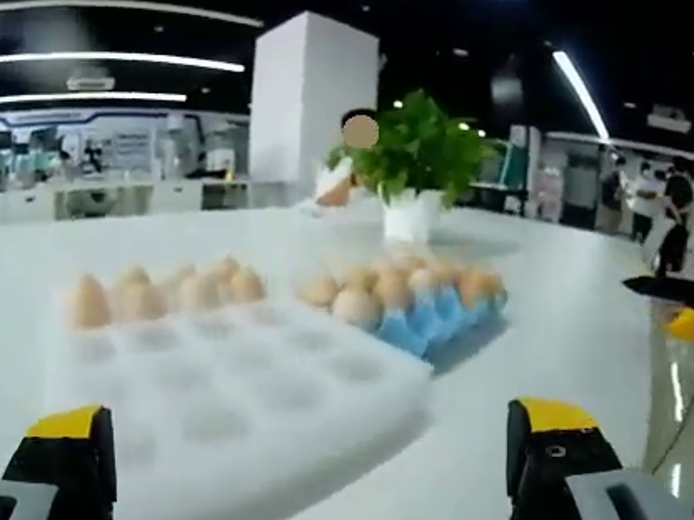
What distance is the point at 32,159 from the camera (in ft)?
11.336

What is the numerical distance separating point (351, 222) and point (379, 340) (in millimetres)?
804

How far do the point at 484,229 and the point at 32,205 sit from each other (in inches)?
105.98

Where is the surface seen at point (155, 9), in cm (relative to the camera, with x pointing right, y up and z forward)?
(-190.8, 262.7, 259.5)

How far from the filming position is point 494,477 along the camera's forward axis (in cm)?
17.3

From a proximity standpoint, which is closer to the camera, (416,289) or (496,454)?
(496,454)

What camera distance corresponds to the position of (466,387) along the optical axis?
0.272 m

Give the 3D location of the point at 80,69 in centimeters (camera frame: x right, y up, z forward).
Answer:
(-383.6, 282.1, 353.8)

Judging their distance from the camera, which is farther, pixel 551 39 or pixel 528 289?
pixel 551 39

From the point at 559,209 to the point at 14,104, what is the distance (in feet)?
31.222

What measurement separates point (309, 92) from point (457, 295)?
10.965 ft

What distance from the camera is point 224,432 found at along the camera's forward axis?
167 millimetres

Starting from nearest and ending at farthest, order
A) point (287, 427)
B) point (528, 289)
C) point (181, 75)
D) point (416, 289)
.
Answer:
point (287, 427) < point (416, 289) < point (528, 289) < point (181, 75)

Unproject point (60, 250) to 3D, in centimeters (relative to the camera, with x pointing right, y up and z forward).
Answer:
(-53.8, 1.1, 51.1)

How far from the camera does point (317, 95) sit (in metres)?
3.287

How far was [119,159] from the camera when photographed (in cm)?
460.7

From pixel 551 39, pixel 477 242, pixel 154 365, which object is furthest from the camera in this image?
pixel 551 39

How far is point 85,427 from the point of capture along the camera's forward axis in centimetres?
7.2

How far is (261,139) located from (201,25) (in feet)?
5.386

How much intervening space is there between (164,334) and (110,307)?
62 millimetres

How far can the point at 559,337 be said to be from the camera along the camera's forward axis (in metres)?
0.366

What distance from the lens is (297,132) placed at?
3.278m

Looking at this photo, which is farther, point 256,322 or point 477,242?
point 477,242
